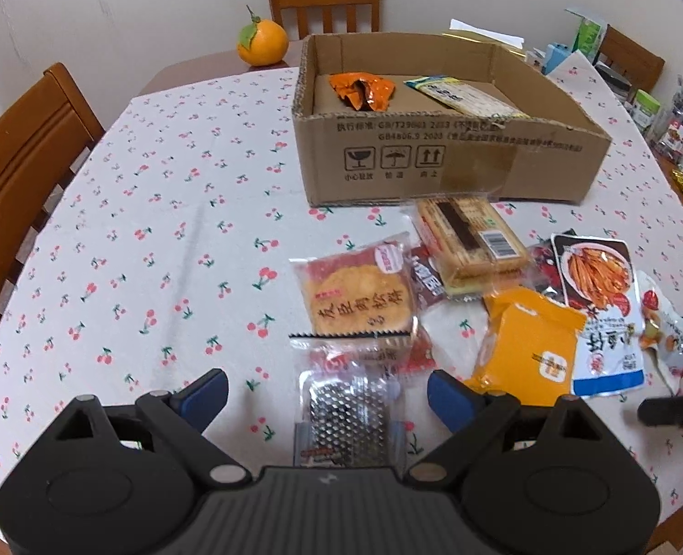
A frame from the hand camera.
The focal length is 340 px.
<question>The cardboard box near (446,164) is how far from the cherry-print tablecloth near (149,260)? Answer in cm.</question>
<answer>22.9</answer>
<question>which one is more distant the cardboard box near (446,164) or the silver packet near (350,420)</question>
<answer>cardboard box</answer>
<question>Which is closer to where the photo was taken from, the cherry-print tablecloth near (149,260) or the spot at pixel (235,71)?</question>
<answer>cherry-print tablecloth near (149,260)</answer>
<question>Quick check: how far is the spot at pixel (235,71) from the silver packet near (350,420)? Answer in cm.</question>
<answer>52.2</answer>
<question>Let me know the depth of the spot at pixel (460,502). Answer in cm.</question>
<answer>5.0</answer>
